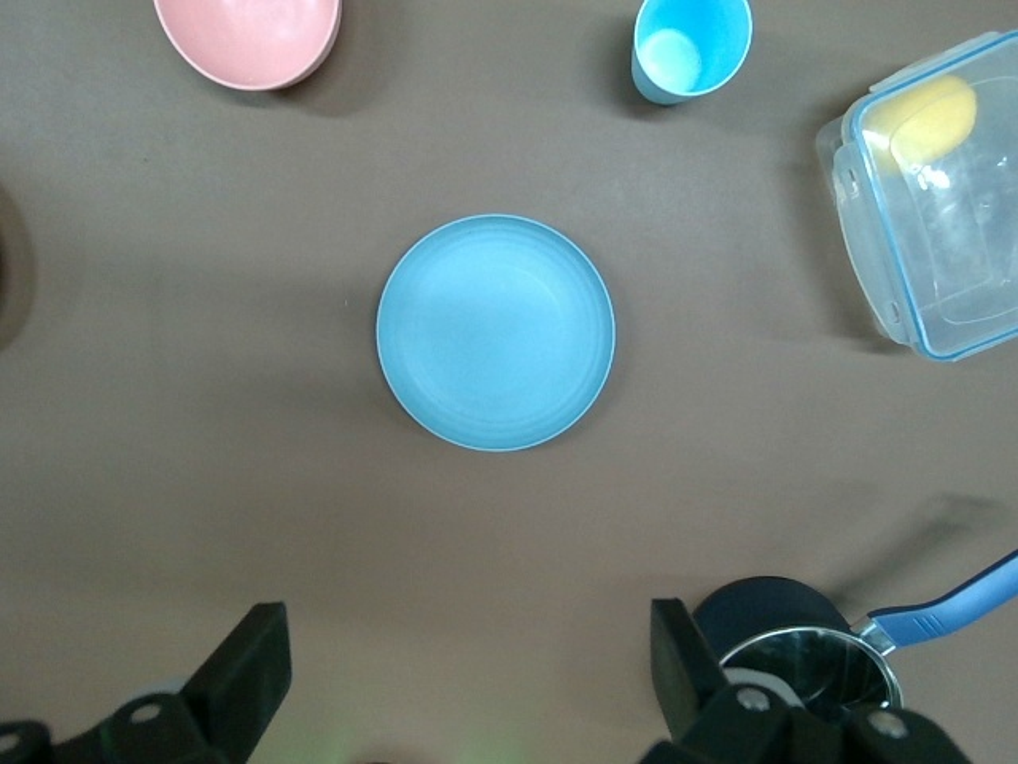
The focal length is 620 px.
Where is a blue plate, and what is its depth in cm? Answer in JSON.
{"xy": [497, 325], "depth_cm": 52.8}
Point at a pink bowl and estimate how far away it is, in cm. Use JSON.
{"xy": [245, 43], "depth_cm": 47.3}
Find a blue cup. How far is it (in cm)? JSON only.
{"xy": [691, 43], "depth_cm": 47.1}
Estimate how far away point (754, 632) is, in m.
0.502
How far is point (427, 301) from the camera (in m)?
0.524
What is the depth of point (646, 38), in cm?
46.9
